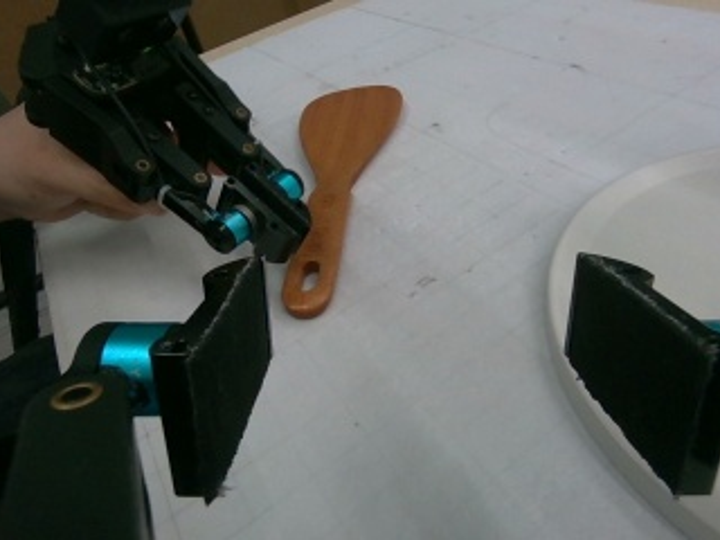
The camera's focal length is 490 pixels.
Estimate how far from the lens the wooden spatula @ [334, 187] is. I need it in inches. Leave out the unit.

11.3

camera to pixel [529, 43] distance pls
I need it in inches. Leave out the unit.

15.6

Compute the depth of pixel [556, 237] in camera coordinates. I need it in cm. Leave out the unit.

23.2

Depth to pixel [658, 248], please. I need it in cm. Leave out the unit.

19.9

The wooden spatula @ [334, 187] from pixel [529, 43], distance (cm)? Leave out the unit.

23.4

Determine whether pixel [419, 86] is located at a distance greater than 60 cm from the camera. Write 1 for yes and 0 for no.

0

